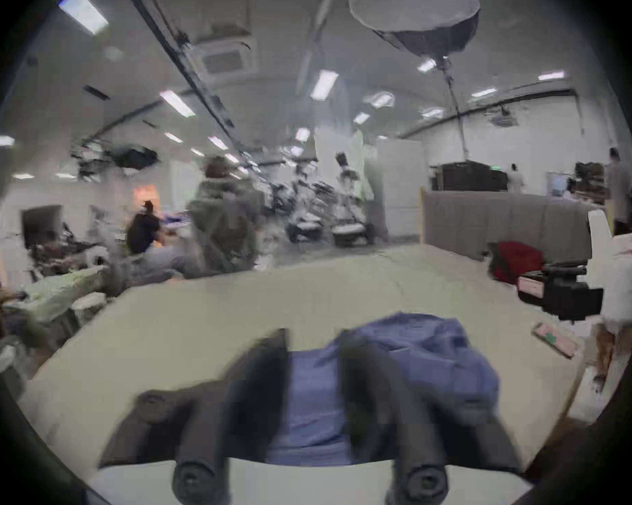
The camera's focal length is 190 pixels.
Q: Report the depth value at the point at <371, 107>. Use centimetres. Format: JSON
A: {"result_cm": 615.4}
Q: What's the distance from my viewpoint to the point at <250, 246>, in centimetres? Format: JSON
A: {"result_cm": 131.3}
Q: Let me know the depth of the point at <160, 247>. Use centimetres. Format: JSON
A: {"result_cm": 138.3}
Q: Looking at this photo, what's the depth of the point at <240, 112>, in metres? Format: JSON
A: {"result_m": 5.748}
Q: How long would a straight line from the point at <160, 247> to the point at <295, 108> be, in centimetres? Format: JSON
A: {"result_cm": 692.4}
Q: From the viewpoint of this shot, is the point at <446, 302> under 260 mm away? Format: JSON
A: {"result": false}
